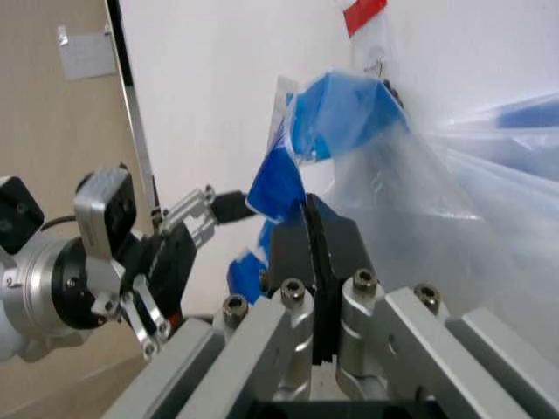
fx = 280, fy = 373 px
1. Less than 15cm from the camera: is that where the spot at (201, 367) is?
yes
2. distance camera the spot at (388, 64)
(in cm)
Roughly 30.2cm from the viewpoint.
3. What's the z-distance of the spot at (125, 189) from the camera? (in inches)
Roughly 9.0in.
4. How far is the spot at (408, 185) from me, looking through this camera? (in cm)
I'd say 28.5cm.
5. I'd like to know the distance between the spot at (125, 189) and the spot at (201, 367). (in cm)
It's about 19.4cm.
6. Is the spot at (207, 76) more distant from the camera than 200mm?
yes
